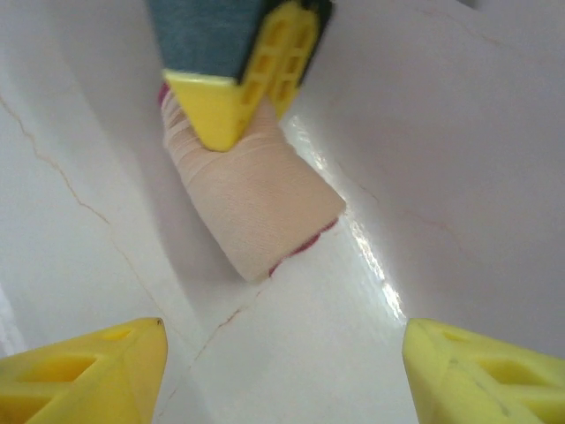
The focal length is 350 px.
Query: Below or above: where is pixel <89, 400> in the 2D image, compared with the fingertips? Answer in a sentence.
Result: Pixel <89, 400> appears below the fingertips in the 2D image.
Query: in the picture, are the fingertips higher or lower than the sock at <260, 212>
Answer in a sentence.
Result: In the picture, the fingertips appear lower than the sock at <260, 212>.
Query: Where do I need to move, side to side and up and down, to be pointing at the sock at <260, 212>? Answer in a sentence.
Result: 1.0 centimetres left and 0.9 centimetres up should do it.
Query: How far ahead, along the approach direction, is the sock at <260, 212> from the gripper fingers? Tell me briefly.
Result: 5.6 centimetres ahead.
